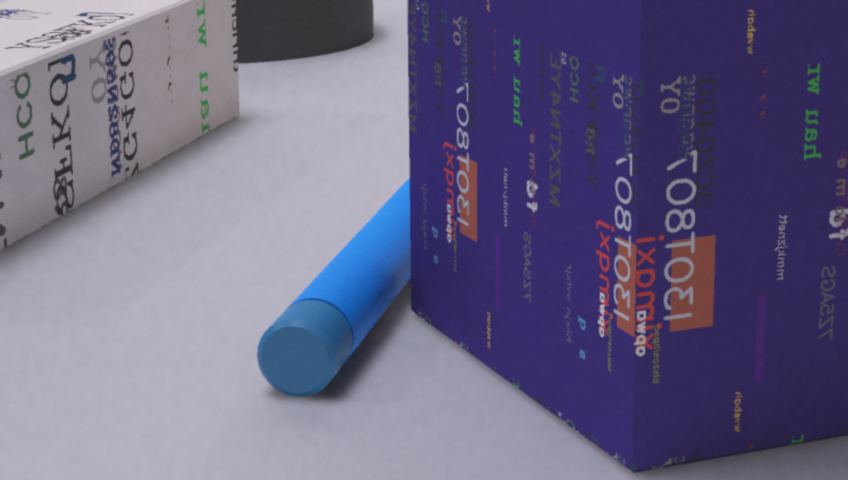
Taking the spot at pixel x=797, y=103 as the closer one, how much farther is the marker at x=340, y=304? [cm] No need to be exact.
Answer: Roughly 5 centimetres
Is the spot at pixel x=271, y=344 less than 20 centimetres out from the lens? Answer yes or no.
Answer: No
Do you think the spot at pixel x=450, y=17 or the spot at pixel x=640, y=398 is closer to the camera?
Answer: The spot at pixel x=640, y=398
Give the depth of the spot at pixel x=630, y=316 relative to the camera. [cm] No need to be exact.
Answer: Roughly 30 centimetres
What's the straight distance from the marker at x=340, y=304 over to the spot at pixel x=450, y=17? [cm] No need to be exact.
Answer: Roughly 5 centimetres
If I'm looking through this camera, how far away is the spot at pixel x=536, y=130? [cm] No need to be exact.
Answer: Roughly 33 centimetres
